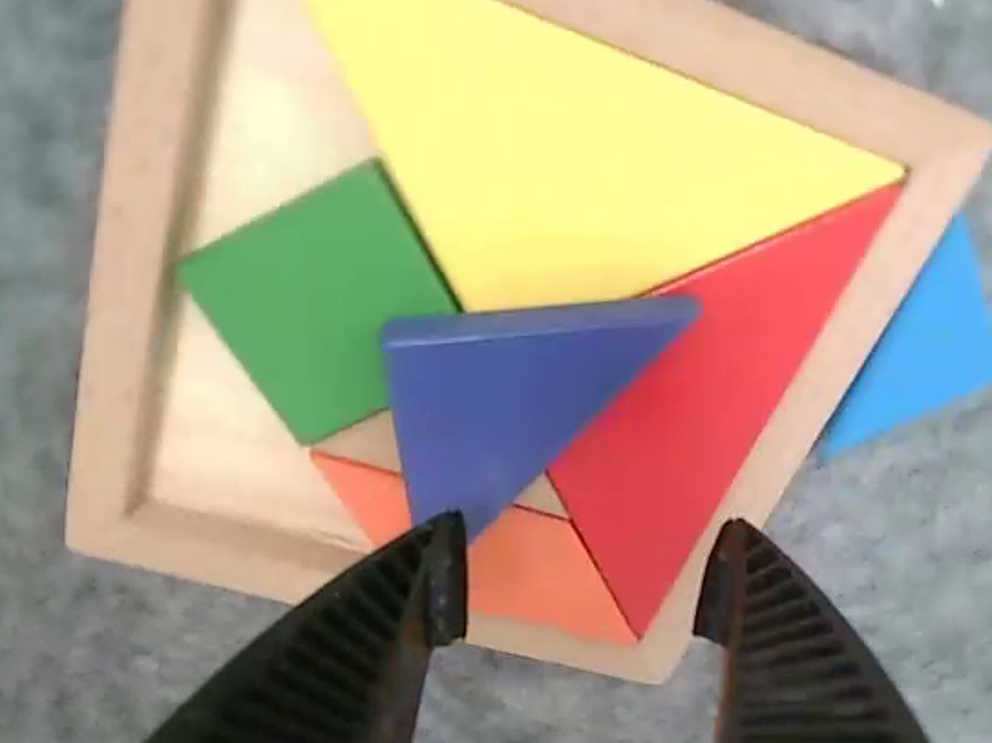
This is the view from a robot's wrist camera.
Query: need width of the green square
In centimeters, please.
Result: 3.7
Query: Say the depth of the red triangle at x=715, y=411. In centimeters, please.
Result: 14.7
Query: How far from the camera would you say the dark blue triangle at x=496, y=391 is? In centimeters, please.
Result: 13.4
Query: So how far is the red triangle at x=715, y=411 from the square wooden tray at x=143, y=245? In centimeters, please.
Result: 9.8
